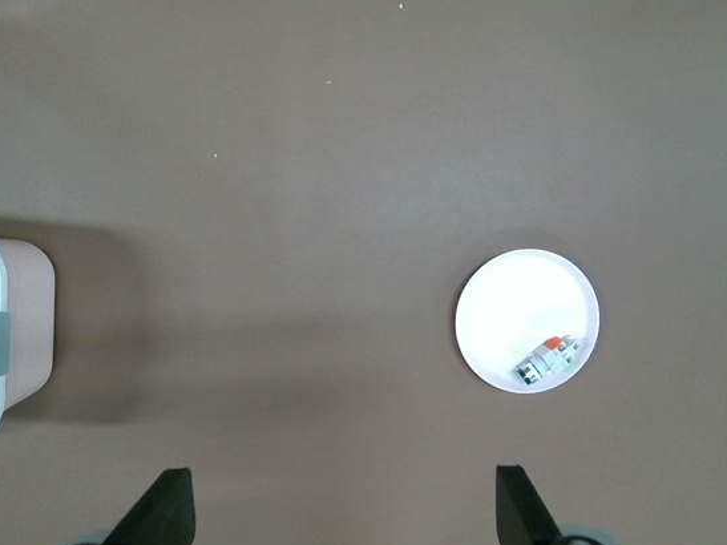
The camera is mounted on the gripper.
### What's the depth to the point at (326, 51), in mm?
Somewhere near 642 mm.

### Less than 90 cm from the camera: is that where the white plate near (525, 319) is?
Yes.

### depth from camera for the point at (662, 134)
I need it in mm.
It's roughly 643 mm from the lens.

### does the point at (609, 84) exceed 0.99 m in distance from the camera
No.

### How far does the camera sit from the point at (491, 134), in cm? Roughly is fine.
Estimated at 65 cm.

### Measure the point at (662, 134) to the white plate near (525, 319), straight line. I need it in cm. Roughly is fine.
29 cm

